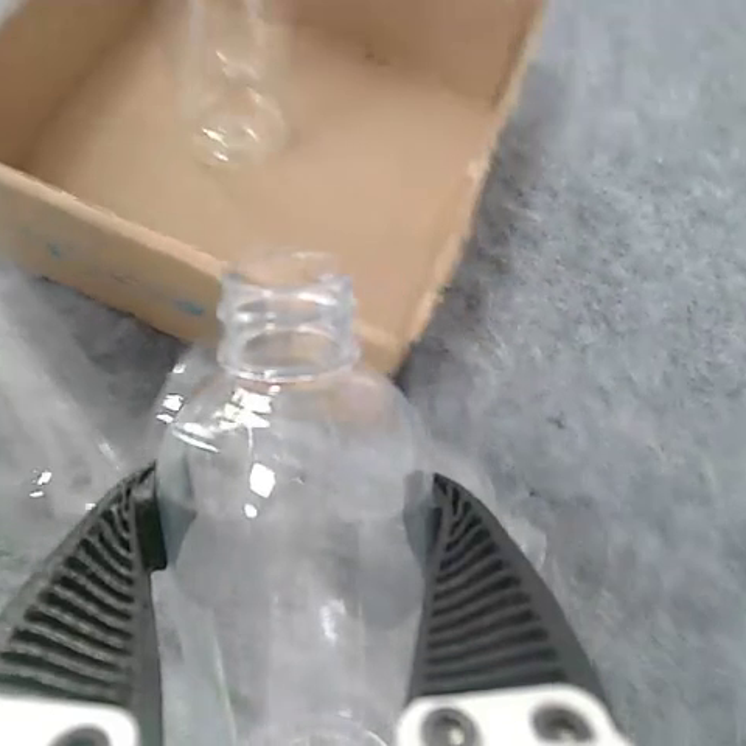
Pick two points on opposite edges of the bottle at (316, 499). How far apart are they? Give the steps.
Physical size ≈ 4.6 cm
Edges: (159, 499), (429, 499)
Size in the image = 429 - 159 = 270 px
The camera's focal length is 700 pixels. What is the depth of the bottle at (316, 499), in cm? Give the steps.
Distance from the camera = focal length × physical size / size in the image = 700 × 4.6 / 270 = 11.9 cm
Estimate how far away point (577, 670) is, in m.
0.083
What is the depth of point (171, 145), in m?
0.274
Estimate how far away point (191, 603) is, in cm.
12.1
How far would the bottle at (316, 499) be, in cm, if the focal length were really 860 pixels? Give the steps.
Distance from the camera = focal length × physical size / size in the image = 860 × 4.6 / 270 = 14.7 cm
